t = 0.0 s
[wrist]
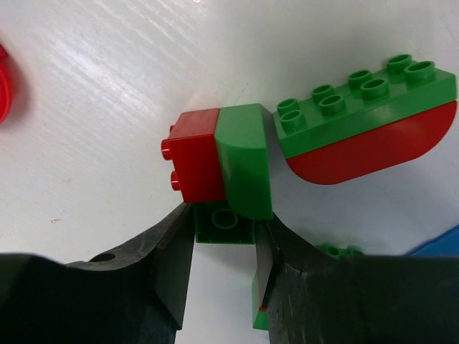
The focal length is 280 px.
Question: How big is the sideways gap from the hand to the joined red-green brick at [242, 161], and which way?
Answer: 0.8 centimeters right

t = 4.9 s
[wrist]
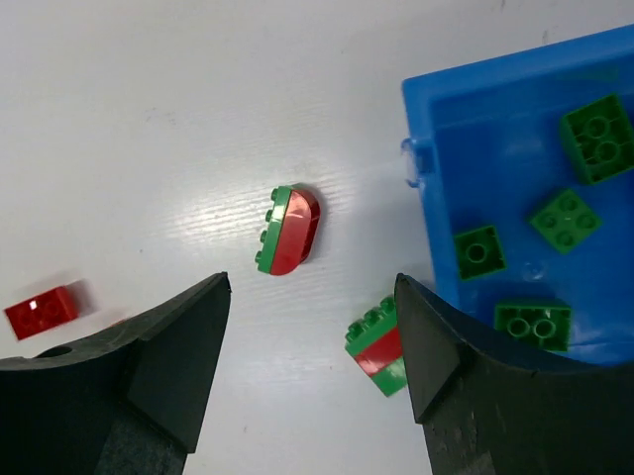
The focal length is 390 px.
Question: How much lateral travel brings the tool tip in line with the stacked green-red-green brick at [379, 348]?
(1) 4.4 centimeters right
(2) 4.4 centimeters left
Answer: (1)

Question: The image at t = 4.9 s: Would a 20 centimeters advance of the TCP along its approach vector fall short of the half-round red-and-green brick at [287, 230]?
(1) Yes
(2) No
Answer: (2)

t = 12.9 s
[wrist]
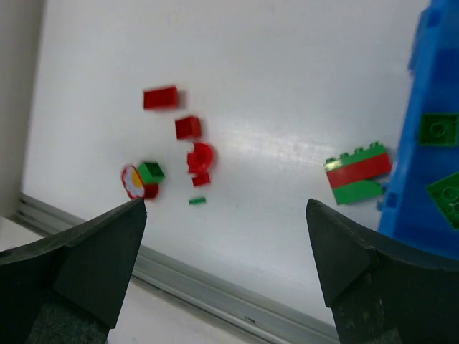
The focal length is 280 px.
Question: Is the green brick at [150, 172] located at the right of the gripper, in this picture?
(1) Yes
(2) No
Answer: (2)

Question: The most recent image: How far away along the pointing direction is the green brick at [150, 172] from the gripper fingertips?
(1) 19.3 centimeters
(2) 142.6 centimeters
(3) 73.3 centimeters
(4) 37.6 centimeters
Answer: (1)

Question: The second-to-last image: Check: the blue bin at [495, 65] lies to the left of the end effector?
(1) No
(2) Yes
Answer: (1)

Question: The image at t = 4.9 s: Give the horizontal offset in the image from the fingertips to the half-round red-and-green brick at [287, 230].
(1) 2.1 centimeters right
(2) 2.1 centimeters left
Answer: (2)

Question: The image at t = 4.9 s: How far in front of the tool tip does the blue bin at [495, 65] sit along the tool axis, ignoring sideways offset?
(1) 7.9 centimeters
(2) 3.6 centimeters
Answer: (1)

